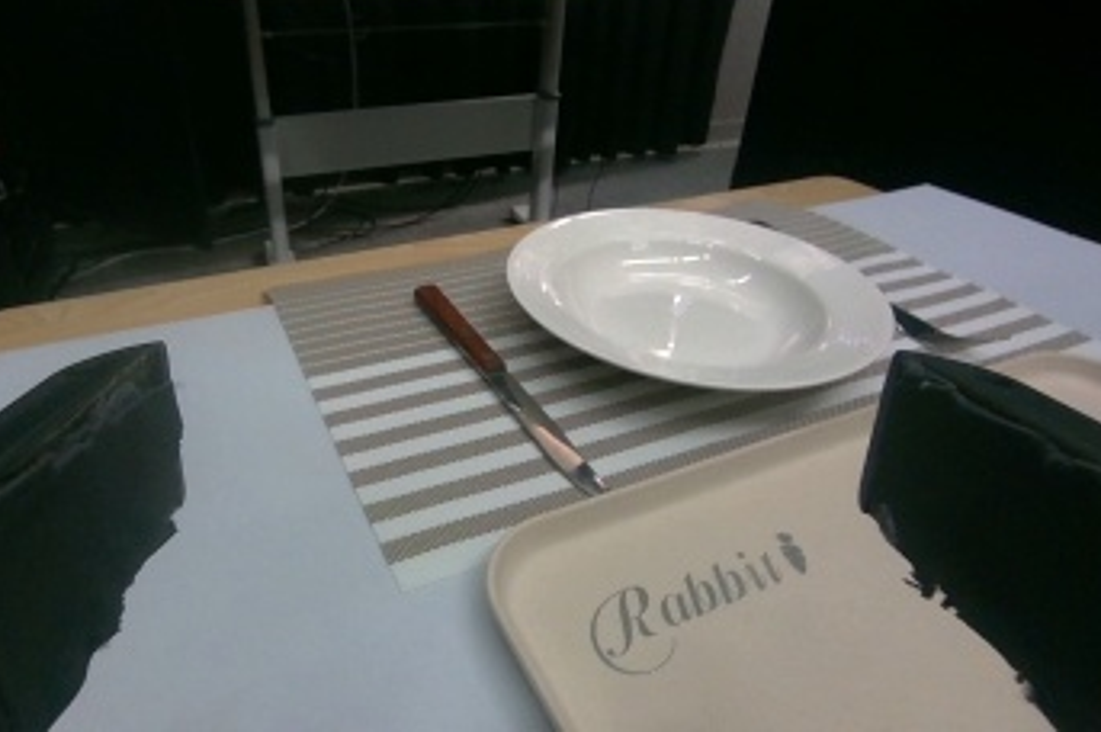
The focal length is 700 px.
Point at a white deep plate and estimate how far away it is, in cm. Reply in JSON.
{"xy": [694, 296], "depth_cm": 44.5}
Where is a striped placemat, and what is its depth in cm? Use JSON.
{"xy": [454, 476], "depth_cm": 31.6}
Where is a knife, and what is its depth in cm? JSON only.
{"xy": [547, 435], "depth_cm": 33.6}
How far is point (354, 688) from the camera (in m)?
0.230
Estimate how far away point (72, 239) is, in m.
1.981
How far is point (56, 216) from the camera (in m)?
1.893
